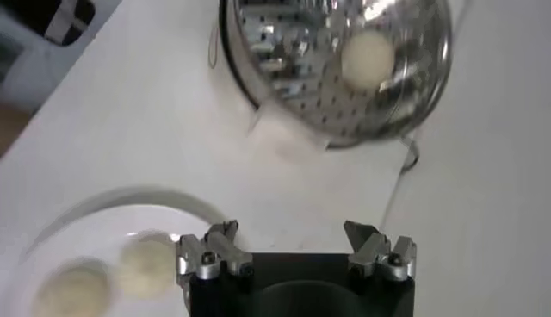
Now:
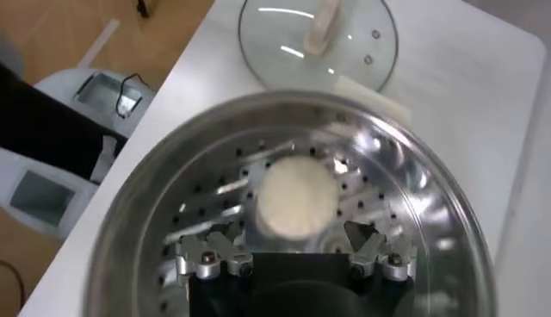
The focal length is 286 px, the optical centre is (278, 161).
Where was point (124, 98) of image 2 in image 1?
out of view
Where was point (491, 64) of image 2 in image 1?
out of view
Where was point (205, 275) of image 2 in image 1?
on the gripper
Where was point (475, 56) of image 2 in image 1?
out of view
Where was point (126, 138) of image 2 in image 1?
[93, 4]
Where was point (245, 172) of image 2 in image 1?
out of view
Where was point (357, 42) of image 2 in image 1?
out of view
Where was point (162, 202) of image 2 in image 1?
out of view
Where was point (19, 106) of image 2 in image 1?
out of view
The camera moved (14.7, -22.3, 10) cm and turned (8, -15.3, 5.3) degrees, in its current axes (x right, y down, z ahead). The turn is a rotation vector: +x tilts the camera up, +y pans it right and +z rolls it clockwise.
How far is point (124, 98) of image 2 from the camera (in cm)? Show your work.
Match in image 1: out of view, so can't triangulate
Estimated depth: about 101.7 cm
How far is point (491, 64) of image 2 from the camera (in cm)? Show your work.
Match in image 1: out of view, so can't triangulate
Estimated depth: about 52.5 cm
